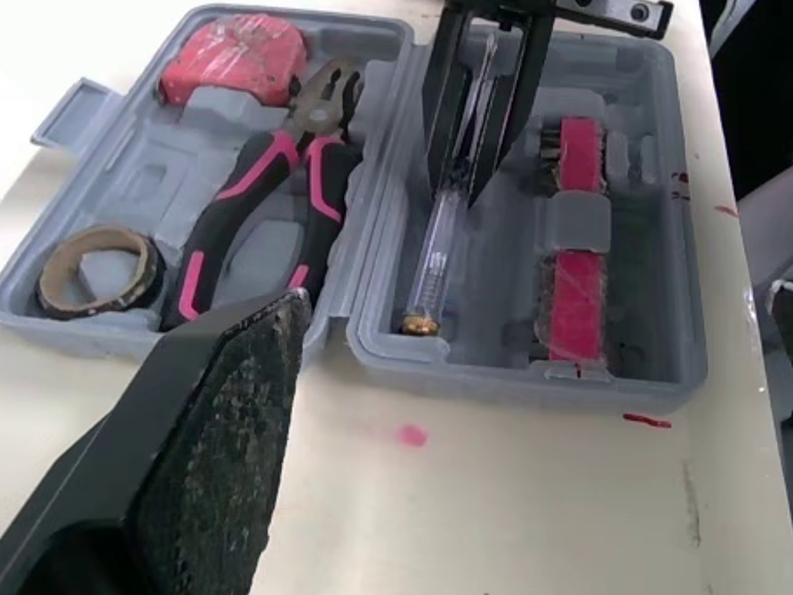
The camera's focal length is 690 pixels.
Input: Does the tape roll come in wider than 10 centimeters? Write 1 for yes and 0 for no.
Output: 0
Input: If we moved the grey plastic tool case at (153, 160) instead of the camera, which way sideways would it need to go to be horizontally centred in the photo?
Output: right
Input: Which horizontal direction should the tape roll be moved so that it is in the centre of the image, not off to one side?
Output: right
